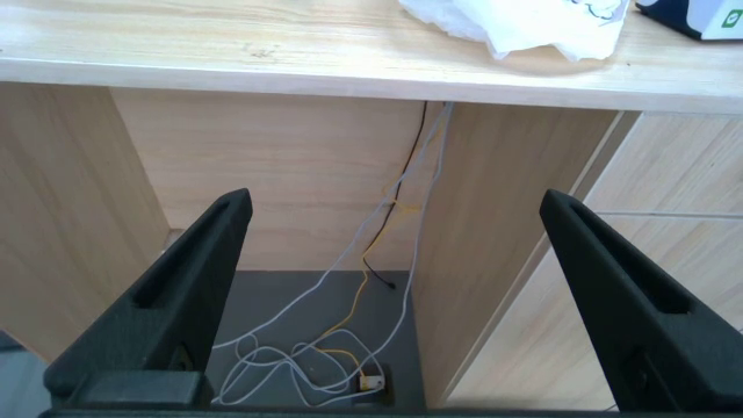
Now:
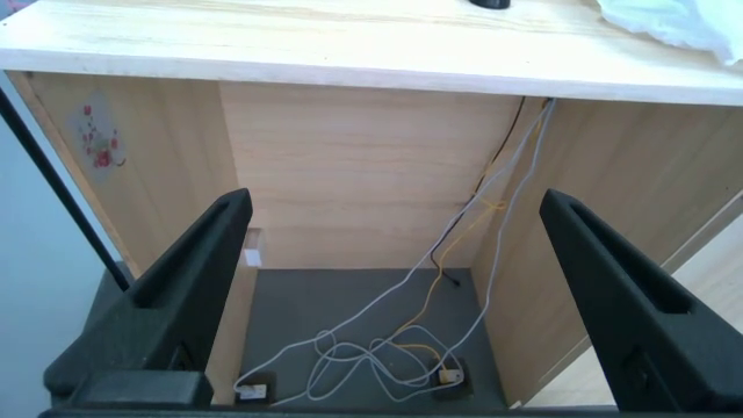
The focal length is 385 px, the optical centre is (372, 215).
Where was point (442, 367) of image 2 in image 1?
[361, 373]
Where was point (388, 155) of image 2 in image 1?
[296, 154]
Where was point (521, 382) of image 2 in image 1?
[437, 387]
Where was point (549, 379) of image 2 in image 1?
[451, 390]
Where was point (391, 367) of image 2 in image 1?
[311, 372]
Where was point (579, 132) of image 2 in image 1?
[471, 132]
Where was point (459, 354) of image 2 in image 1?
[382, 359]
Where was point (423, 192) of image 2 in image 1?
[342, 193]
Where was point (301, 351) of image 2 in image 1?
[220, 353]
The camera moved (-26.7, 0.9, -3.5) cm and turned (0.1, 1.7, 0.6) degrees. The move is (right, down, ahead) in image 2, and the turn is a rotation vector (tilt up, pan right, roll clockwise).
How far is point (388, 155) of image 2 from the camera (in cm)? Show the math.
Match in image 1: (296, 154)
Lens distortion: small
With the camera's turn undone = (296, 154) rotated by (-0.1, -1.7, -0.6) degrees = (283, 155)
Shift in x = 283 - 388 = -105 px
Pixels from centre = 283 - 372 = -89 px
Depth = (focal length * move right - pixels from centre * move ahead) / shift = (385 * (-26.7) - (-89) * (-3.5)) / (-105) = (-10279.5 - 311.5) / (-105) = -10591 / (-105) = 100.9 cm
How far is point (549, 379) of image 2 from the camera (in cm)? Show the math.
Match in image 1: (451, 390)
Lens distortion: small
With the camera's turn undone = (451, 390) rotated by (-0.1, -1.7, -0.6) degrees = (441, 389)
Shift in x = 441 - 549 = -108 px
Pixels from centre = 441 - 372 = 69 px
Depth = (focal length * move right - pixels from centre * move ahead) / shift = (385 * (-26.7) - 69 * (-3.5)) / (-108) = (-10279.5 - (-241.5)) / (-108) = -10038 / (-108) = 92.9 cm
